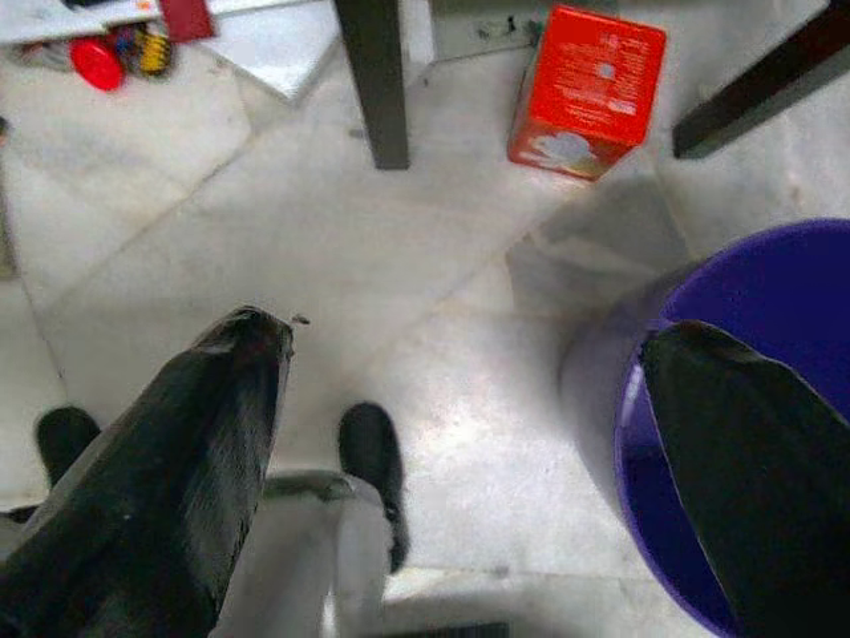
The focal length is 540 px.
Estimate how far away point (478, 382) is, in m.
0.645
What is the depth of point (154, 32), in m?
0.600
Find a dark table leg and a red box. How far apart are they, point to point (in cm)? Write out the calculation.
Dark table leg: at (813, 56), depth ≈ 42.4 cm
Red box: at (591, 76), depth ≈ 51.5 cm
Difference in the image plane ≈ 14.9 cm
Depth difference = 51.5 − 42.4 = 9.1 cm
Total distance = √(difference in the image plane² + depth difference²) = √(14.9² + 9.1²) = 17.5 cm
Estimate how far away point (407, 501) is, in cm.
63.8
